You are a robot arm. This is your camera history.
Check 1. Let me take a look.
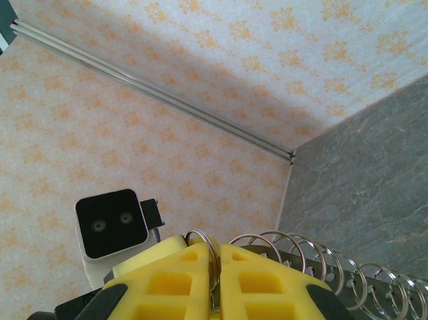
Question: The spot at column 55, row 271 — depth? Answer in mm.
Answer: 646 mm

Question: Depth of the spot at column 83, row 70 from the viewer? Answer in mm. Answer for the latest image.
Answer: 806 mm

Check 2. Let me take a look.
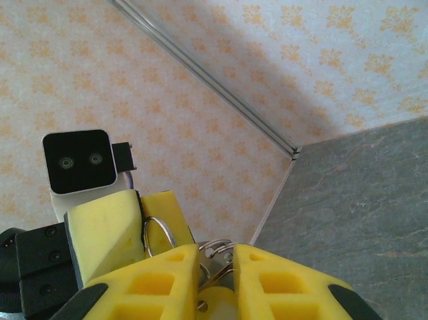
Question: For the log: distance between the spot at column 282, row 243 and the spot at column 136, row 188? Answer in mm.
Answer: 420 mm

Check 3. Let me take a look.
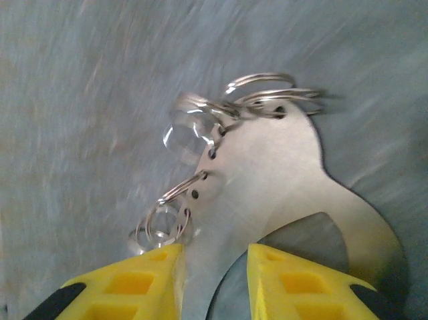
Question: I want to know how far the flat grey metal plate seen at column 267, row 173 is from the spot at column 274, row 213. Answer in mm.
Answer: 14 mm

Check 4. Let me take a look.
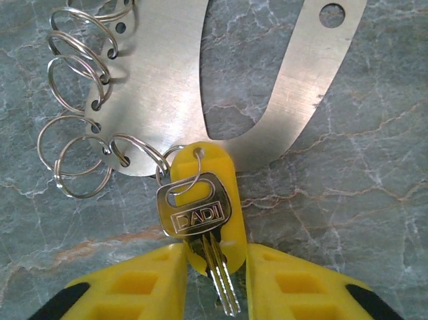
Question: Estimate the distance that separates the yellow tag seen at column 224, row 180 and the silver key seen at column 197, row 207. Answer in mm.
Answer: 13 mm

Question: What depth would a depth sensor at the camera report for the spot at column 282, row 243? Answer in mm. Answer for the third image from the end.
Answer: 661 mm

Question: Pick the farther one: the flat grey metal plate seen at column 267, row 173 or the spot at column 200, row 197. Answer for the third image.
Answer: the spot at column 200, row 197

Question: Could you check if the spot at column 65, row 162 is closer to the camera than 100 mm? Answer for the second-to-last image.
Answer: no

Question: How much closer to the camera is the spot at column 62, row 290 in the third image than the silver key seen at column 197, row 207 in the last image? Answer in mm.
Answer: 27 mm

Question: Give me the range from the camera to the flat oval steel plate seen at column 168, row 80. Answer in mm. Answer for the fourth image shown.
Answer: 97 mm

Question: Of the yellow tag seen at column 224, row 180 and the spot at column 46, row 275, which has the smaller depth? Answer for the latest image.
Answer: the yellow tag seen at column 224, row 180

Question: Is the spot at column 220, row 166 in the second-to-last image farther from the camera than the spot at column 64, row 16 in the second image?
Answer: no

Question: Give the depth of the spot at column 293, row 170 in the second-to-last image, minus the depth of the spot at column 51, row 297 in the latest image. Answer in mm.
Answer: -24 mm

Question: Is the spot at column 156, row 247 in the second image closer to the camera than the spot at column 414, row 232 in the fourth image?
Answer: no

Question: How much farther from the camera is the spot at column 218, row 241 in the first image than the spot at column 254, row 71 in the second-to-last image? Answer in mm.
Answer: 699 mm

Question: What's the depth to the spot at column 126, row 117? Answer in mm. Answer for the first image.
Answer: 809 mm

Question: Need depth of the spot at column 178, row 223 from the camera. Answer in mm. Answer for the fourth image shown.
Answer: 89 mm

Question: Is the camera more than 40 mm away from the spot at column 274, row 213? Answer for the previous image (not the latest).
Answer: yes

